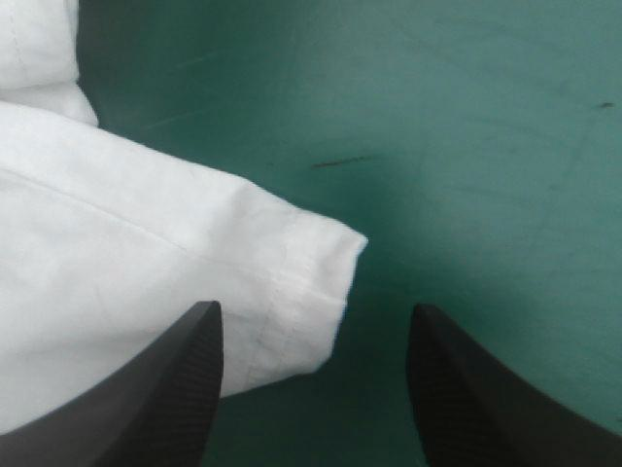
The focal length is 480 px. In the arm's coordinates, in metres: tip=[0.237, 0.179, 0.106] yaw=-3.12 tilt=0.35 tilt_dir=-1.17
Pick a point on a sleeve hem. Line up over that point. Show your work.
Sleeve hem: at (311, 282)
Spot straight below the gripper: (320, 322)
Error right in the picture: about -0.003 m
Error up in the picture: about 0.012 m
Picture right, in the arm's axes = (cos(yaw), sin(yaw)) = (cos(-3.12), sin(-3.12)) = (-1.000, -0.022)
Picture up, in the arm's axes = (-sin(yaw), cos(yaw)) = (0.022, -1.000)
Move = error right * picture right + error up * picture up = -0.003 * (-1.000, -0.022) + 0.012 * (0.022, -1.000) = (0.003, -0.012) m
Goal = tip + move = (0.237, 0.179) + (0.003, -0.012) = (0.240, 0.167) m
Distance to move = sqrt(0.003^2 + (-0.012)^2) = 0.012 m
Lined up already (within 0.02 m)? 0.012 < 0.02, so yes
